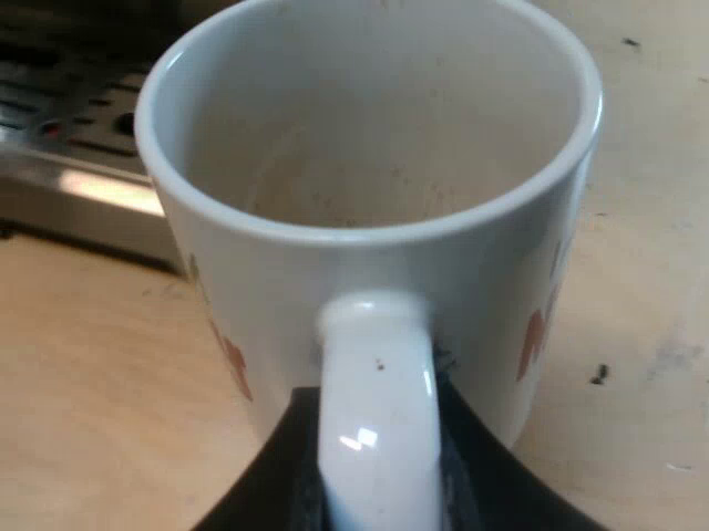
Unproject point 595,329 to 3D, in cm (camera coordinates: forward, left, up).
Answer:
(34.9, -11.8, -2.6)

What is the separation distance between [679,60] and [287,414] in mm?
518

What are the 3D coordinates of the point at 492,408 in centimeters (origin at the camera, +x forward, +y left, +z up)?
(14.7, -2.8, -2.9)

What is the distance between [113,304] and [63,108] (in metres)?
0.10

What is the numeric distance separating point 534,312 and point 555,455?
7.67 inches

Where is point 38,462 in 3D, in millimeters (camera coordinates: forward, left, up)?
(290, 139, -79)

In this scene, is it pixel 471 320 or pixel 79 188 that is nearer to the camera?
pixel 471 320

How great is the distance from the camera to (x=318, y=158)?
16.9cm

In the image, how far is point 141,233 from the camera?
323 millimetres

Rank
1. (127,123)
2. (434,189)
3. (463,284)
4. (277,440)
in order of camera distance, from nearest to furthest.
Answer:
1. (277,440)
2. (463,284)
3. (434,189)
4. (127,123)

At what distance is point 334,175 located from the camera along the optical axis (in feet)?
0.57

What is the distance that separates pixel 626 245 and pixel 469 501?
0.34 metres

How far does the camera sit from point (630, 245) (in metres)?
0.39

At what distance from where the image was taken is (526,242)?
0.11m

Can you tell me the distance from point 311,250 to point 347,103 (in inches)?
2.91

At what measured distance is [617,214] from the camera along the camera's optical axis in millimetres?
404

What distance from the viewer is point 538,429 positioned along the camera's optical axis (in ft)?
1.02

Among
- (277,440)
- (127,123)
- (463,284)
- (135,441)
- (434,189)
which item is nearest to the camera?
(277,440)

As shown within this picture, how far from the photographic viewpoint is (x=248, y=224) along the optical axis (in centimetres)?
10.1

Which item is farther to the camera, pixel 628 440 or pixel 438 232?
pixel 628 440

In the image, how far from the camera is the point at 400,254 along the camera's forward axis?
0.324 feet

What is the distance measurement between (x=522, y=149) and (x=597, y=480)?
0.658ft

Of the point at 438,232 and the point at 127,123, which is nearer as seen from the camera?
the point at 438,232
